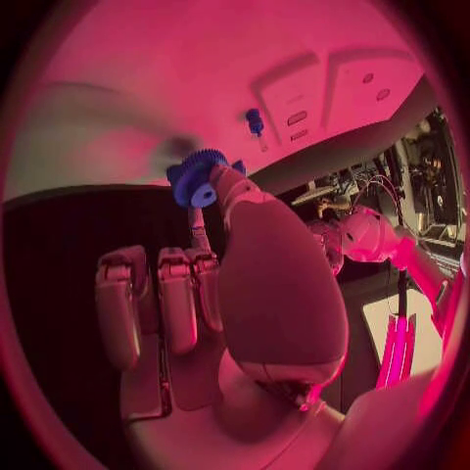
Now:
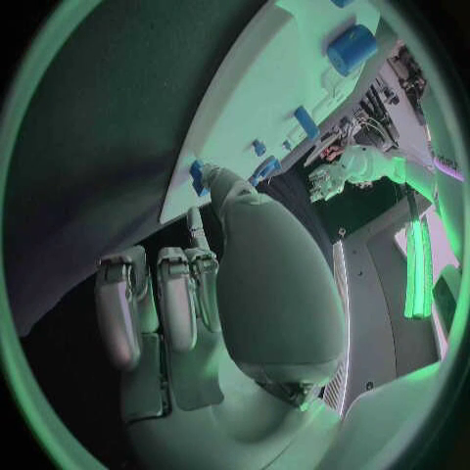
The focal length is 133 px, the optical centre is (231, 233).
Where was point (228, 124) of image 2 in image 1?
out of view
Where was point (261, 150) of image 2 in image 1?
moved
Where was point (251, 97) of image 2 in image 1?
out of view
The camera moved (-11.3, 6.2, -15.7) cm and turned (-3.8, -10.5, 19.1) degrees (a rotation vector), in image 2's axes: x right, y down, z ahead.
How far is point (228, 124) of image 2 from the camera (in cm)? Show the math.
Same point in image 1: out of view, so can't triangulate
Depth ≈ 8.7 cm
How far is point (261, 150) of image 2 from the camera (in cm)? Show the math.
Same point in image 1: it moved, so can't triangulate
Depth ≈ 13.2 cm
